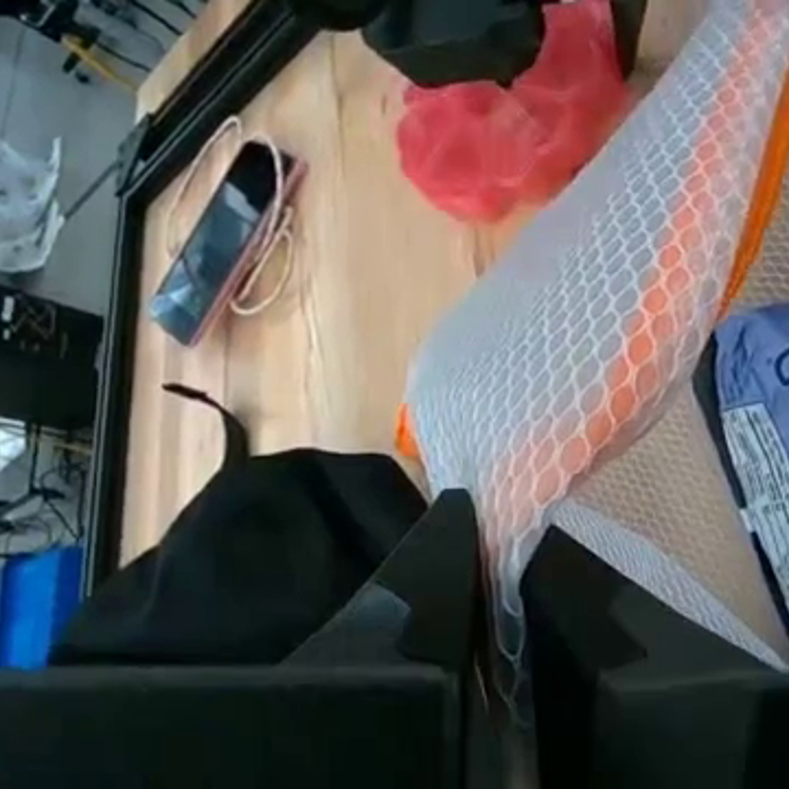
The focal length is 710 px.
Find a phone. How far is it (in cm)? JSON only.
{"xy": [215, 261], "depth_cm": 49.7}
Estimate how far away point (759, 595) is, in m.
0.23
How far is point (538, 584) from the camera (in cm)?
7.5
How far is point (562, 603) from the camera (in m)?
0.07
